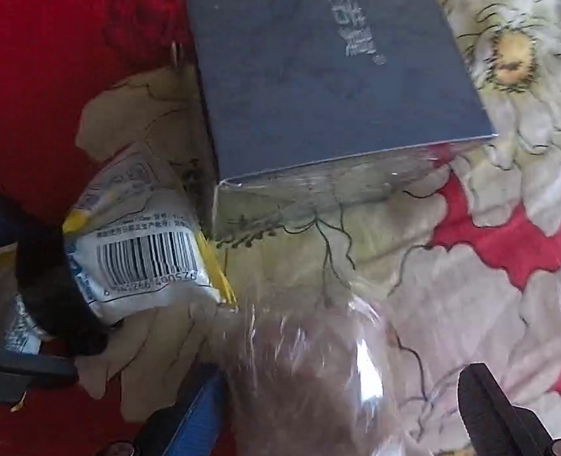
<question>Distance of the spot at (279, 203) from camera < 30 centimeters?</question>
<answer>Yep.</answer>
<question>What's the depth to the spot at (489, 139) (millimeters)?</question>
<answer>95 millimeters.</answer>
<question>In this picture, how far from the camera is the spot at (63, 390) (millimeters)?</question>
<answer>127 millimeters.</answer>
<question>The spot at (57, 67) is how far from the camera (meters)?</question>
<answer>0.139 meters.</answer>
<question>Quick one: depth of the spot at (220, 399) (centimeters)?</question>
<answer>11.1 centimeters.</answer>
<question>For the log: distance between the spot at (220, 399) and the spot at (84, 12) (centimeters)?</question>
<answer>16.0 centimeters.</answer>
